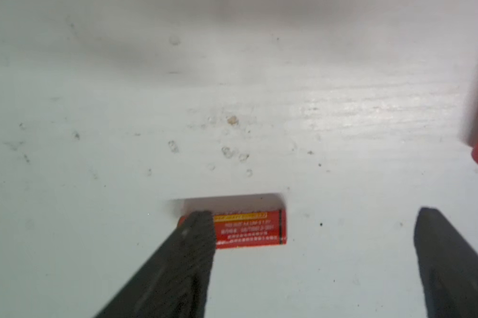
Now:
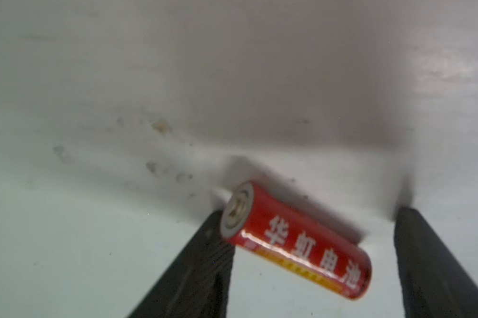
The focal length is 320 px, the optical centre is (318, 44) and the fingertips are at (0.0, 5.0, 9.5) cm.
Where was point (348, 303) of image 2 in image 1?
[361, 269]
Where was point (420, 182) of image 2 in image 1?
[392, 148]
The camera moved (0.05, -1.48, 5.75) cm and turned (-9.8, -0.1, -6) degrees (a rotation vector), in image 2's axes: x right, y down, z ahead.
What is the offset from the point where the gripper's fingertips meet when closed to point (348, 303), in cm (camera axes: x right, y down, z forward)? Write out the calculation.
Same point in image 1: (361, 269)
Lens distortion: small
With the camera's turn undone = (361, 269) rotated by (9.8, 0.1, 6) degrees = (339, 198)
Parallax in y = 198 - 303 = -105 px
Pixels from centre = 198 - 44 = 154 px
Depth = (focal length * move down - pixels from centre * move ahead) / parallax = (320 * (-1.48) - 154 * 5.75) / (-105) = (-473.6 - 885.5) / (-105) = -1359.1 / (-105) = 12.9 cm
Right of the camera ~ 1.2 cm
Down from the camera ~ 9.8 cm
Offset = (right, down, depth) - fingertips = (1.2, 9.8, 12.9) - (0.0, 5.0, 9.5) = (1.2, 4.8, 3.4) cm
Between the fingers? no
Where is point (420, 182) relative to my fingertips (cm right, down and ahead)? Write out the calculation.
Same point in image 1: (392, 148)
Lens distortion: small
With the camera's turn undone = (392, 148) rotated by (9.8, 0.1, 6) degrees = (382, 97)
Parallax in y = 97 - 182 = -85 px
Pixels from centre = 97 - 44 = 53 px
Depth = (focal length * move down - pixels from centre * move ahead) / parallax = (320 * (-1.48) - 53 * 5.75) / (-85) = (-473.6 - 304.75) / (-85) = -778.35 / (-85) = 9.2 cm
Right of the camera ~ 2.9 cm
Down from the camera ~ 3.7 cm
Offset = (right, down, depth) - fingertips = (2.9, 3.7, 9.2) - (0.0, 5.0, 9.5) = (2.9, -1.3, -0.3) cm
Between the fingers? maybe
